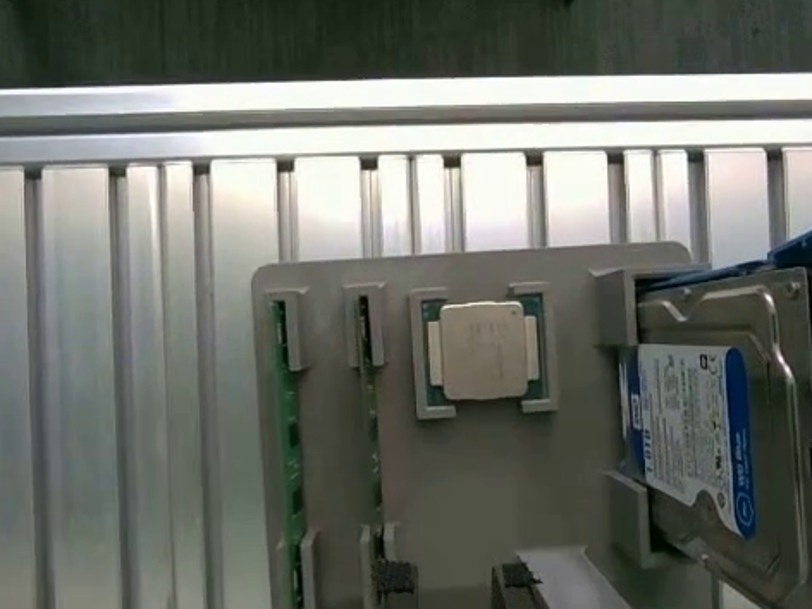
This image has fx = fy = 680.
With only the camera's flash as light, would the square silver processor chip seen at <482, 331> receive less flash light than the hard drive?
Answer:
yes
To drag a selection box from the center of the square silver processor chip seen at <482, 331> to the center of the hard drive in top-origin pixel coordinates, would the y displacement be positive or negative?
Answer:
positive
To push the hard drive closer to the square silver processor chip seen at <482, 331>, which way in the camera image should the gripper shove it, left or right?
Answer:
left
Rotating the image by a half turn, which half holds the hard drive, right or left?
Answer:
left
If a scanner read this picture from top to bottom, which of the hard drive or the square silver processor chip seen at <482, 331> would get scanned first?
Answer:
the square silver processor chip
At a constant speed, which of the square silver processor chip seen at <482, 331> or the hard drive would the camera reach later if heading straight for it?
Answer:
the square silver processor chip
